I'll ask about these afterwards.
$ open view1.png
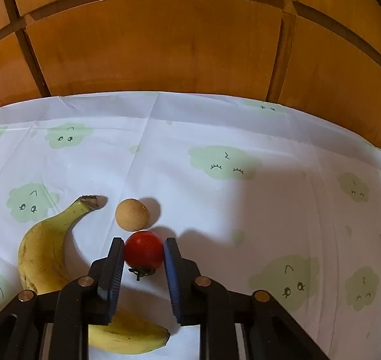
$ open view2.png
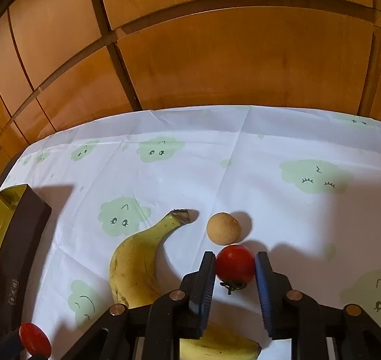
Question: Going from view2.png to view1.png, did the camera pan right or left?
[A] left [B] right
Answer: B

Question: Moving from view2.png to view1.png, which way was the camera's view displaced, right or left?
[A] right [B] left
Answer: A

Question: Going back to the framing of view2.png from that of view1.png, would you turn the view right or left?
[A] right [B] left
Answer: B

